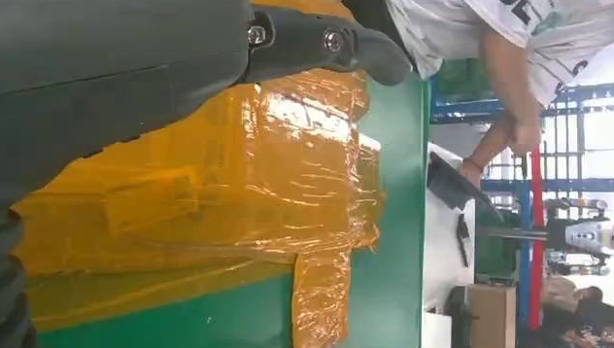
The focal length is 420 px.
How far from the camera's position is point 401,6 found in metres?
0.852

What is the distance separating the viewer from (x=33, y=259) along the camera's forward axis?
0.237 metres

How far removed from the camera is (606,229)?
2446 millimetres

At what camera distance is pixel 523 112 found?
0.898 m

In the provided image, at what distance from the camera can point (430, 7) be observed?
0.837 m

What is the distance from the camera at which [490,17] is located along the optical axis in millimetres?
778
